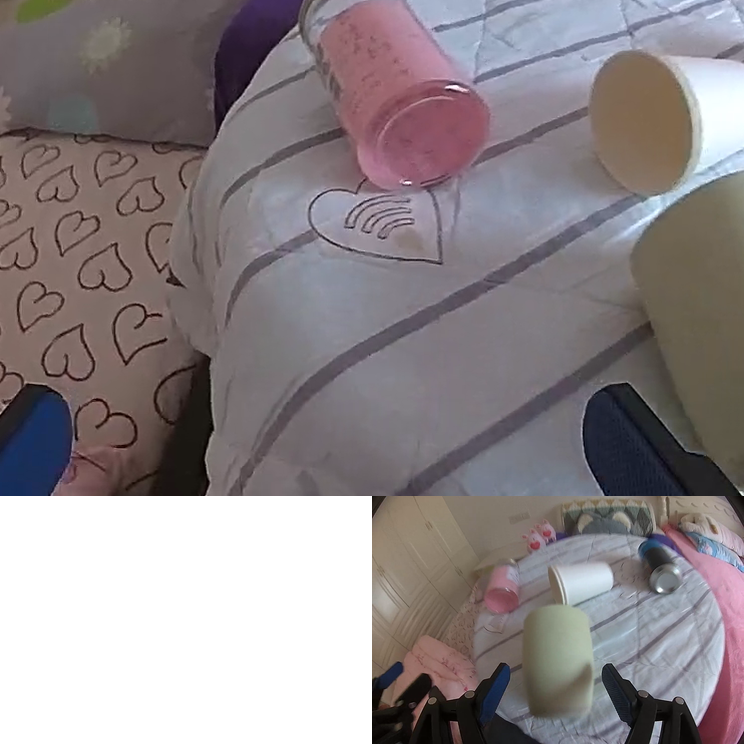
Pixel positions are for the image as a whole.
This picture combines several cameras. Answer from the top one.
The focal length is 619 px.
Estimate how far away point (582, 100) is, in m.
0.345
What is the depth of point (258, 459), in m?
0.270
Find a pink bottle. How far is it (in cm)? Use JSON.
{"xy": [396, 87], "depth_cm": 27.2}
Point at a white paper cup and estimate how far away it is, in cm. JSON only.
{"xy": [673, 128], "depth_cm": 25.4}
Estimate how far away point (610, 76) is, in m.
0.285
